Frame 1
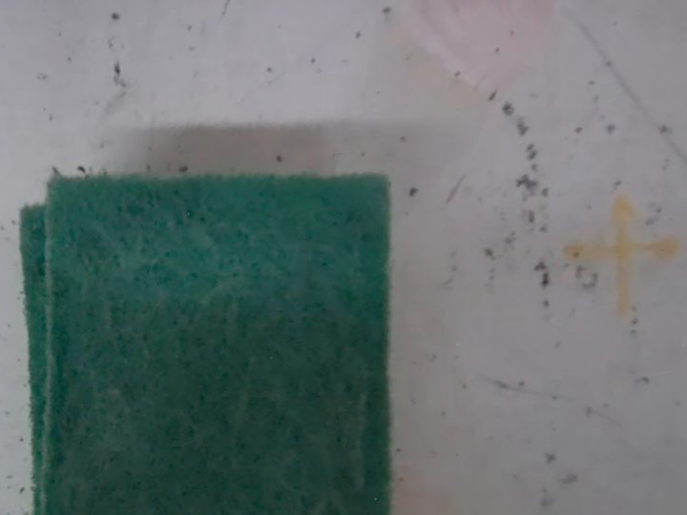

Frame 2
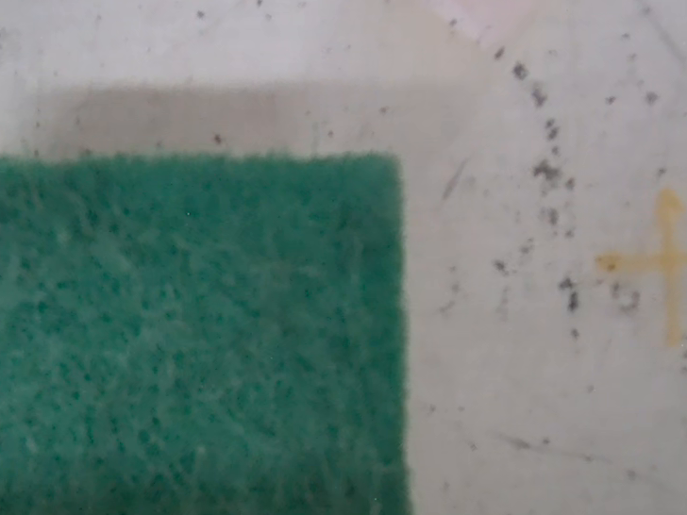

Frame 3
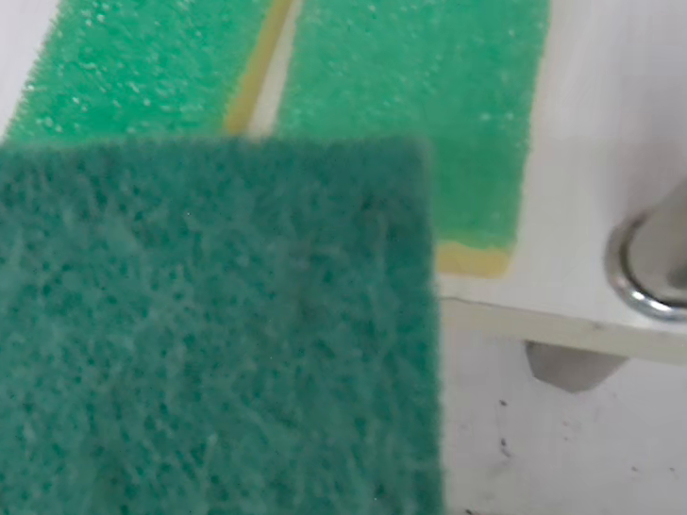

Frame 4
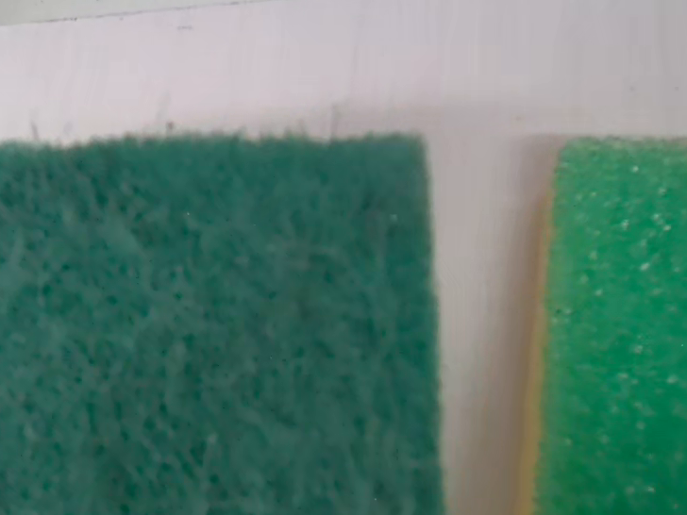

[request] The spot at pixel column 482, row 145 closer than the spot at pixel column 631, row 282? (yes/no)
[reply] No
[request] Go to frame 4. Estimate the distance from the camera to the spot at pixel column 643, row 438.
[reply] About 6in
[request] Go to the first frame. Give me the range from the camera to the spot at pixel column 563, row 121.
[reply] About 8in
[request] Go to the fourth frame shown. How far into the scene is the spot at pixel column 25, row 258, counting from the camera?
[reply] About 3in
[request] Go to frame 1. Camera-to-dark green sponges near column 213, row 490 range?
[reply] About 5in
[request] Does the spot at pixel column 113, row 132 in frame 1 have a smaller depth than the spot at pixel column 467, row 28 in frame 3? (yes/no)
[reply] Yes
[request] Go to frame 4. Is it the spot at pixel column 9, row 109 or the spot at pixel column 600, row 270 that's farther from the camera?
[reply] The spot at pixel column 9, row 109
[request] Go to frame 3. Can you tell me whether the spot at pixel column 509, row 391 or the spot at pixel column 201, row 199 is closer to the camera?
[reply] The spot at pixel column 201, row 199
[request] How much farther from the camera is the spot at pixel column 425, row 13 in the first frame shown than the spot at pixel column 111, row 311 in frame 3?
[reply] 5in
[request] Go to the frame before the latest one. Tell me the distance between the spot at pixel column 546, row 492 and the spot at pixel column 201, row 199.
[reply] About 8in
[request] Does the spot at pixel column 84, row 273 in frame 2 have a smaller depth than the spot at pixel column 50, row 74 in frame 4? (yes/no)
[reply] Yes
